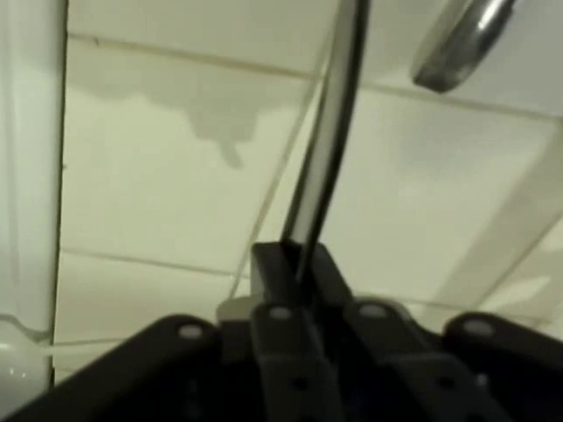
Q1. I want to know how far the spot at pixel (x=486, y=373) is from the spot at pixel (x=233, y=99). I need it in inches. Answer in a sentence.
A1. The straight-line distance between the spot at pixel (x=486, y=373) and the spot at pixel (x=233, y=99) is 5.2 inches.

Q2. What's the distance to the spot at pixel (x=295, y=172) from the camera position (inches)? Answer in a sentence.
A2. From where the picture was taken, the spot at pixel (x=295, y=172) is about 9.7 inches away.

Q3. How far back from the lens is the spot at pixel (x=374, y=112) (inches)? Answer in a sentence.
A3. From the lens, the spot at pixel (x=374, y=112) is about 9.0 inches away.

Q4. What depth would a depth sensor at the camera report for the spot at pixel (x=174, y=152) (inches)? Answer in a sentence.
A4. By my estimate, the spot at pixel (x=174, y=152) is 9.3 inches from the camera.

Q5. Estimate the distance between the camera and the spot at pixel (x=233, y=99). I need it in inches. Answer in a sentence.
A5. The camera is separated from the spot at pixel (x=233, y=99) by 8.7 inches.

